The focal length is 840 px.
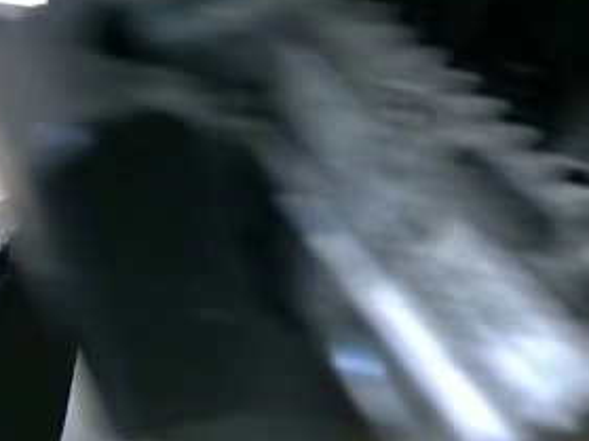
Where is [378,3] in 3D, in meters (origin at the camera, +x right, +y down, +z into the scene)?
(0.007, -0.017, 0.065)

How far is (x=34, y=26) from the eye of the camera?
0.196 feet

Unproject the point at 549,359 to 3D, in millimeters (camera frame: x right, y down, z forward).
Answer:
(16, 9, 54)

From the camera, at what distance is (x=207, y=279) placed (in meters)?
0.064

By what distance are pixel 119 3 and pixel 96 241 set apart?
0.017m

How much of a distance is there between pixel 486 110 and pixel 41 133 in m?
0.032

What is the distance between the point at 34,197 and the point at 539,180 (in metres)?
0.035

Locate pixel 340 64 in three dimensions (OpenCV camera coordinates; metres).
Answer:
(0.003, -0.011, 0.060)

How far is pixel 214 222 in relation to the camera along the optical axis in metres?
0.061

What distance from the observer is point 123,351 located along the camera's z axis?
2.71 inches

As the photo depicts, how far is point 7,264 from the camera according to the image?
7.3cm

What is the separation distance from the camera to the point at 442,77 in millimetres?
63

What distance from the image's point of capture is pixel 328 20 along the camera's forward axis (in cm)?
6.2

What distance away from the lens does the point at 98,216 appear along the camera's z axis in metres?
0.059

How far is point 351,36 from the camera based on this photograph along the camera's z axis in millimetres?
61
